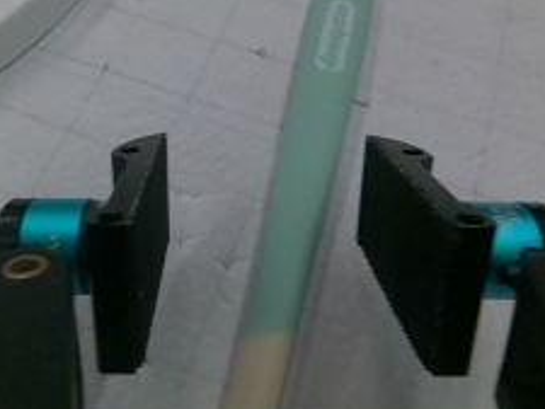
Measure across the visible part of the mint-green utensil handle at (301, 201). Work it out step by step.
True size ≈ 1.4 cm
Edges: (267, 194), (331, 208)
Size in the image = √((331 − 267)² + (208 − 194)²) = 66 px
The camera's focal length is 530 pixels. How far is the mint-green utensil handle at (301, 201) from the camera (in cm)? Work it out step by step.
Distance from the camera = focal length × true size / size in the image = 530 × 1.4 / 66 = 11.2 cm
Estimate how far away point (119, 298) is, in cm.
7.3
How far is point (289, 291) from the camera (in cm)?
10.2
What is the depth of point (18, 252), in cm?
6.8
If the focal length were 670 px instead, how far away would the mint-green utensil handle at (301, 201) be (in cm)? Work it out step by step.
Distance from the camera = focal length × true size / size in the image = 670 × 1.4 / 66 = 14.2 cm
